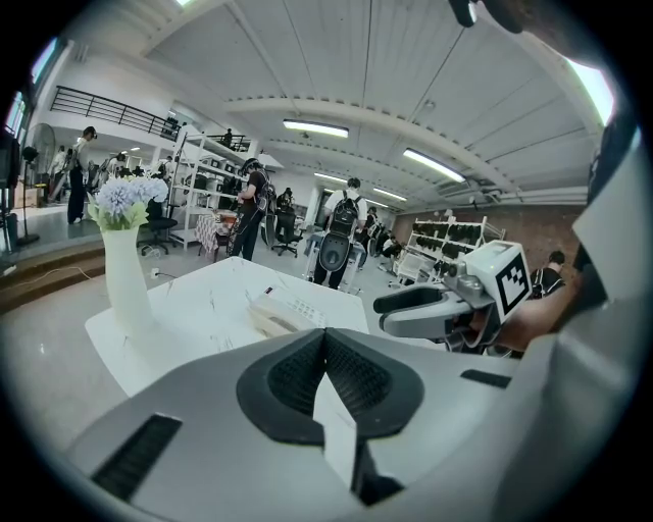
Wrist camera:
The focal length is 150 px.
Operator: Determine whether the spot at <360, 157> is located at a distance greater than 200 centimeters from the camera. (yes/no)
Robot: Yes.
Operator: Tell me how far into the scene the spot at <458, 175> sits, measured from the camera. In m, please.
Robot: Around 1.957 meters.
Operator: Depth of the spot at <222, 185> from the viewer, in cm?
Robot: Around 247.9 centimeters.
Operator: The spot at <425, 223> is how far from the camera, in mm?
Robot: Around 3952 millimeters.
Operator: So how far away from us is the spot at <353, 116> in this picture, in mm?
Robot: Around 1811 millimeters.
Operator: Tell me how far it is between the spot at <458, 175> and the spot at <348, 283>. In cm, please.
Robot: Around 267.5 centimeters.
